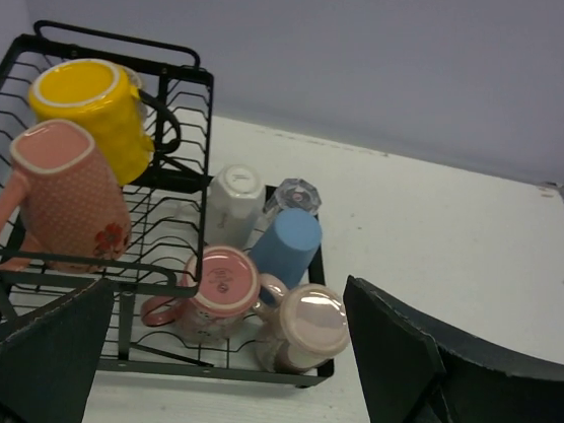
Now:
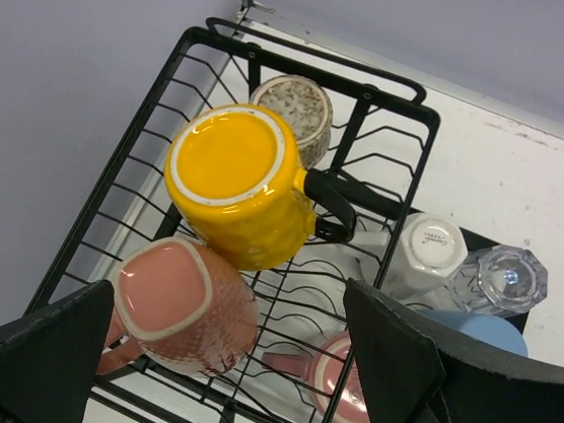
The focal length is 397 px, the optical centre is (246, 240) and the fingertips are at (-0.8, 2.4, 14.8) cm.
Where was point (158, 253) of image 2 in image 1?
[44, 128]
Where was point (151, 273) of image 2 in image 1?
[43, 138]
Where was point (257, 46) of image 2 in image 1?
[75, 45]
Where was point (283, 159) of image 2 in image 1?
[119, 77]
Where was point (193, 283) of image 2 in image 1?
[78, 139]
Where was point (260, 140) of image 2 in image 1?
[99, 73]
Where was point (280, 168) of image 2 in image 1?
[119, 82]
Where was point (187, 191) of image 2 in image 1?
[51, 103]
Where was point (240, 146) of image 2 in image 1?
[86, 78]
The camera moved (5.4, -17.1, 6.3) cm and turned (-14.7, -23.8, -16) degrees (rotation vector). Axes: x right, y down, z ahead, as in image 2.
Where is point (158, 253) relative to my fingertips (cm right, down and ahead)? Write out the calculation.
Same point in image 1: (44, 128)
Lens distortion: small
Without the rotation = (44, 128) rotated by (14.7, 23.8, 16) degrees = (263, -7)
Parallax in y = -7 − 253 = -260 px
Pixels from centre = -7 − 240 = -247 px
Depth = (focal length × move down − pixels from centre × move ahead) ÷ parallax = (397 × (-17.1) − (-247) × 6.3) ÷ (-260) = (-6788.7 − (-1556.1)) ÷ (-260) = -5232.6 ÷ (-260) = 20.1 cm
Right of the camera = (x − centre x) × depth ÷ focal length = (158 − 246) × 20.1 ÷ 397 = -4.5 cm
Down from the camera = (y − centre y) × depth ÷ focal length = (253 − 240) × 20.1 ÷ 397 = 0.7 cm
Offset = (right, down, depth) − fingertips = (-4.5, 0.7, 20.1) − (-0.8, 2.4, 14.8) = (-3.7, -1.7, 5.3) cm
Between the fingers? no
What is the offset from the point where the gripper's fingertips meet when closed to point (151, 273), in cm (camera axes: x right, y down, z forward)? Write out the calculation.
Same point in image 1: (43, 138)
Lens distortion: small
Without the rotation = (43, 138) rotated by (14.7, 23.8, 16) degrees = (260, 4)
Parallax in y = 4 − 273 = -269 px
Pixels from centre = 4 − 240 = -236 px
Depth = (focal length × move down − pixels from centre × move ahead) ÷ parallax = (397 × (-17.1) − (-236) × 6.3) ÷ (-269) = (-6788.7 − (-1486.8)) ÷ (-269) = -5301.9 ÷ (-269) = 19.7 cm
Right of the camera = (x − centre x) × depth ÷ focal length = (151 − 246) × 19.7 ÷ 397 = -4.7 cm
Down from the camera = (y − centre y) × depth ÷ focal length = (273 − 240) × 19.7 ÷ 397 = 1.6 cm
Offset = (right, down, depth) − fingertips = (-4.7, 1.6, 19.7) − (-0.8, 2.4, 14.8) = (-3.9, -0.8, 4.9) cm
Between the fingers? no
